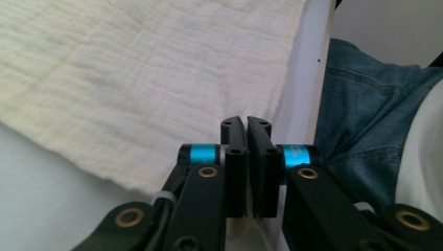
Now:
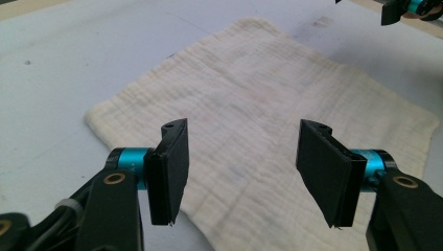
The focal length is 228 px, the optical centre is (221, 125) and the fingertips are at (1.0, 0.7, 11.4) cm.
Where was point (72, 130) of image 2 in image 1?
out of view
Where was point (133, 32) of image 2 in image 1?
out of view
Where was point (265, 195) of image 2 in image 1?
[93, 55]
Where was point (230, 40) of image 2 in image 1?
out of view
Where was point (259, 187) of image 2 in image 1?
[86, 50]
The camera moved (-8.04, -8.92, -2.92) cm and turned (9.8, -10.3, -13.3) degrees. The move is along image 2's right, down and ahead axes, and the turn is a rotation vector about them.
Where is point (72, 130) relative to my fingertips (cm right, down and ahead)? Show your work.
In image 1: out of view, so can't triangulate
Estimated depth ~ 20.2 cm
Right of the camera ~ -13.4 cm
Down from the camera ~ 0.4 cm
From the fingertips = (right, down, depth) - fingertips = (-13.4, 0.4, 20.2) - (1.0, 0.7, 11.4) = (-14.4, -0.3, 8.8) cm
Between the fingers? no
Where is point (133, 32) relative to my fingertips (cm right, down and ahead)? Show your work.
In image 1: out of view, so can't triangulate
Estimated depth ~ 30.1 cm
Right of the camera ~ -11.8 cm
Down from the camera ~ -12.3 cm
From the fingertips = (right, down, depth) - fingertips = (-11.8, -12.3, 30.1) - (1.0, 0.7, 11.4) = (-12.8, -13.0, 18.7) cm
Between the fingers? no
